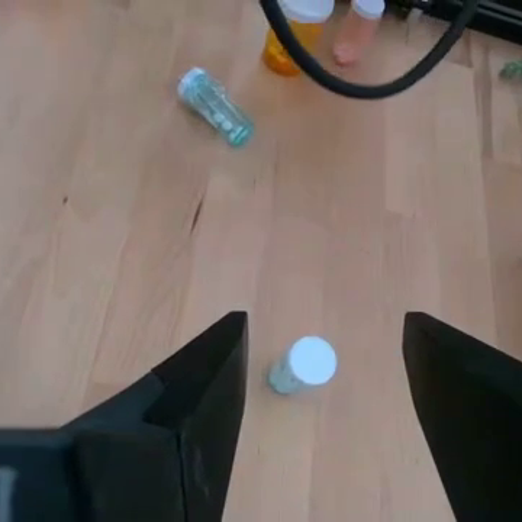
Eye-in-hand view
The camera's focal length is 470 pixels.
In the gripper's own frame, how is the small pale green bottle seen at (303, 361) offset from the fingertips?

right 0.003 metres, down 0.084 metres, forward 0.120 metres

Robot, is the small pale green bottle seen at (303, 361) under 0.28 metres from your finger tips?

yes

